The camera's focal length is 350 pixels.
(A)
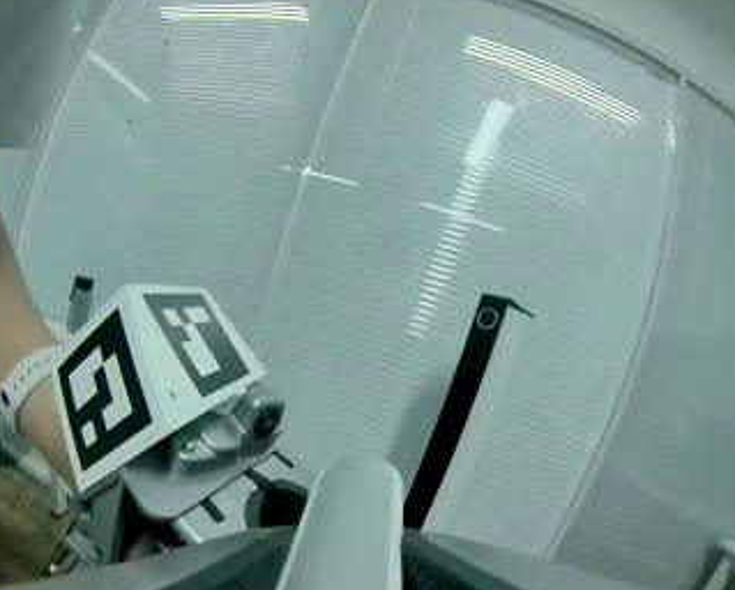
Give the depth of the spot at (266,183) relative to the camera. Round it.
43 inches from the camera.
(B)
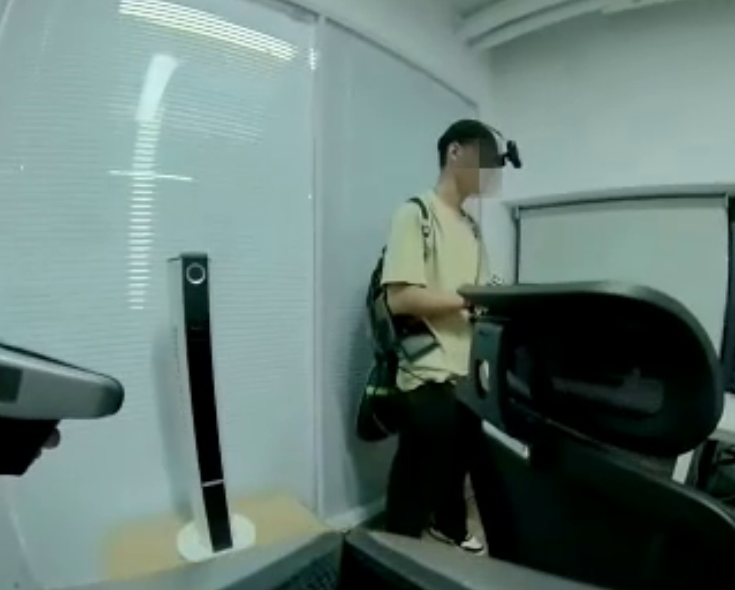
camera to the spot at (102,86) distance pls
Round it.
35 inches, roughly.
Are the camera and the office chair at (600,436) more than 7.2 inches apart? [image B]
Yes.
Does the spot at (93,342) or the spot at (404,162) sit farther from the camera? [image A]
The more distant is the spot at (404,162).
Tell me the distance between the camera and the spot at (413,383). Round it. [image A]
It's 40 inches away.
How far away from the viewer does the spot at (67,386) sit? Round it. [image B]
The spot at (67,386) sits about 6 inches away.
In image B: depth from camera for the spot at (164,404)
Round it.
It's about 40 inches away.
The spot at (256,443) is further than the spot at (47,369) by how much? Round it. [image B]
42 inches, approximately.
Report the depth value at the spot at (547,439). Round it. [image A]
I'd estimate 38 inches.
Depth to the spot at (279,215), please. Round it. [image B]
The depth is 52 inches.
